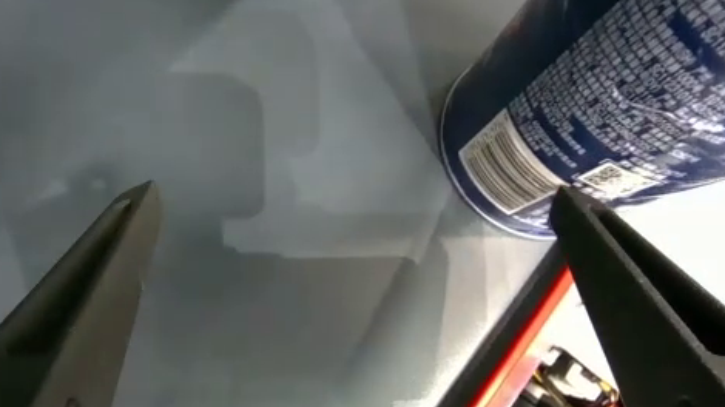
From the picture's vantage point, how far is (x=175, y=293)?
0.15 metres

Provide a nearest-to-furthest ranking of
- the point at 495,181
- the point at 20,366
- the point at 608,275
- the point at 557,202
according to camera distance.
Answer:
the point at 20,366 → the point at 608,275 → the point at 557,202 → the point at 495,181

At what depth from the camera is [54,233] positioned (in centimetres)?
15.1

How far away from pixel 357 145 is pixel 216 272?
0.204 ft

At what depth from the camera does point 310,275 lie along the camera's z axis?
0.16 meters

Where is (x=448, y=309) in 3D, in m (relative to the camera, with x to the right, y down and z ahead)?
(0.027, 0.034, 0.162)

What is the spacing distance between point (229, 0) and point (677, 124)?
14.4 centimetres

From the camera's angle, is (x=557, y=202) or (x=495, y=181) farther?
(x=495, y=181)

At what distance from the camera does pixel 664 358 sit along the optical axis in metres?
0.09

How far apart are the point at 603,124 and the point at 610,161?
0.01 meters

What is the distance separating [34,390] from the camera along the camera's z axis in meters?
0.07

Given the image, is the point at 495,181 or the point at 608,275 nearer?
the point at 608,275

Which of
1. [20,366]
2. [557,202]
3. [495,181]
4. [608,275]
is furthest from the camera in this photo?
[495,181]

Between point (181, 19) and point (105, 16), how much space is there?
26mm

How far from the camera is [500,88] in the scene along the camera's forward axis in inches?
5.38

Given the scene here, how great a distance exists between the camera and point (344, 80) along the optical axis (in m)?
0.18

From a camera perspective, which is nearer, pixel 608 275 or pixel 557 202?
pixel 608 275

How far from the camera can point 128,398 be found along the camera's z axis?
0.14 metres

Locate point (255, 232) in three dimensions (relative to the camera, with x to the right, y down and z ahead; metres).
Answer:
(-0.035, 0.009, 0.159)

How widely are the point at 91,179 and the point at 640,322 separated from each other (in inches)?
6.07

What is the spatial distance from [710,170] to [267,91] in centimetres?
12.5

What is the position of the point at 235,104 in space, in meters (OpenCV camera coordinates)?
(-0.043, -0.033, 0.169)

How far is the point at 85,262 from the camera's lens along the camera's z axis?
0.09m
